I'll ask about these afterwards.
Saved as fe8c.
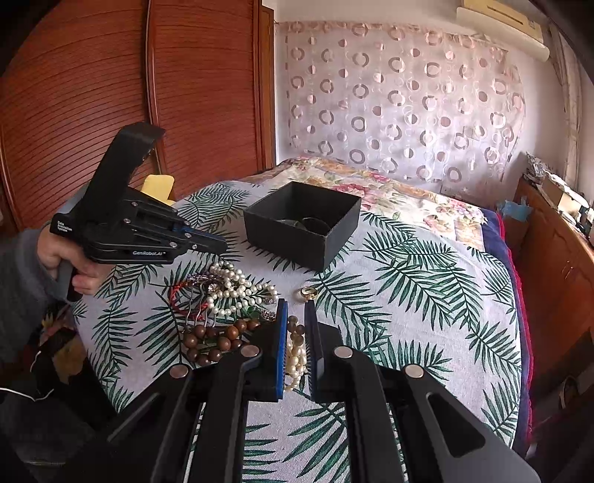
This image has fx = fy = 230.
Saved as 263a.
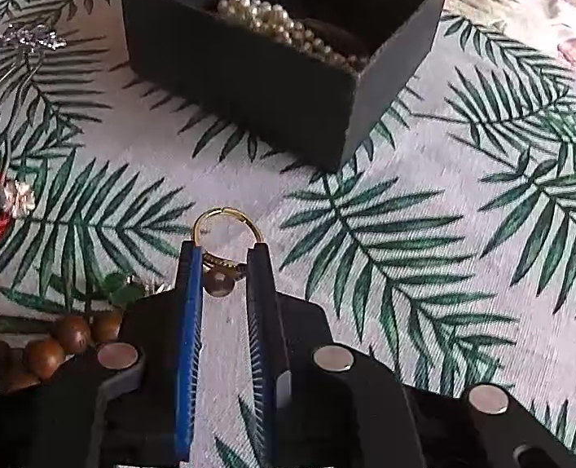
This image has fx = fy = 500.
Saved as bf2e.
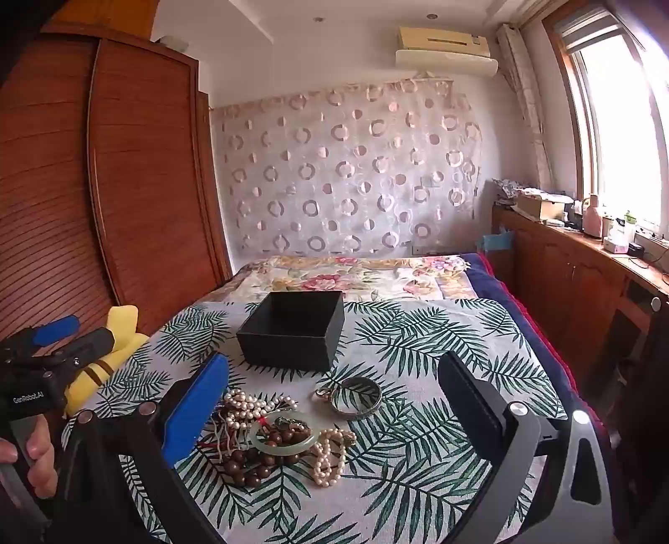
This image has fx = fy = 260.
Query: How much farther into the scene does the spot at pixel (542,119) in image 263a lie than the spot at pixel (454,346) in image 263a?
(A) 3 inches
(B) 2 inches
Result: (A) 3 inches
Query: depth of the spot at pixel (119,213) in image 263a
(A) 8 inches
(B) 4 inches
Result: (A) 8 inches
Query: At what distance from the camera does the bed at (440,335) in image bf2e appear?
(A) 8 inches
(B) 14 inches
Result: (B) 14 inches
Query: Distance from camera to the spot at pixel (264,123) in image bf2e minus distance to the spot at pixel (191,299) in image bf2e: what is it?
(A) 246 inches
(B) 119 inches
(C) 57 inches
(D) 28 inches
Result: (D) 28 inches
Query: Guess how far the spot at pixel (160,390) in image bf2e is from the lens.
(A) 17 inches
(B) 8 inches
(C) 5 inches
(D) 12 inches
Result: (D) 12 inches
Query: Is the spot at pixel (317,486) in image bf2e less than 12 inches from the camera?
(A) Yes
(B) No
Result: (A) Yes
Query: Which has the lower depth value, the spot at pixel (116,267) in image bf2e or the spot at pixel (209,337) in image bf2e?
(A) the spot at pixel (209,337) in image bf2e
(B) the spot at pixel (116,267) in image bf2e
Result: (A) the spot at pixel (209,337) in image bf2e
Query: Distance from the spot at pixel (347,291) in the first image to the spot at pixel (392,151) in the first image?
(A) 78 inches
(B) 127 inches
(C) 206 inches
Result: (A) 78 inches
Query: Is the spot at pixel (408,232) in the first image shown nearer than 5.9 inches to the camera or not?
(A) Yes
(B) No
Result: (B) No
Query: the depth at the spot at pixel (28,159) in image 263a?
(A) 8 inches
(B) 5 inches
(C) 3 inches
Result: (A) 8 inches
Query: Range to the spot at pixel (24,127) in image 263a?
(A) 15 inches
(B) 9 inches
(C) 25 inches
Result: (B) 9 inches
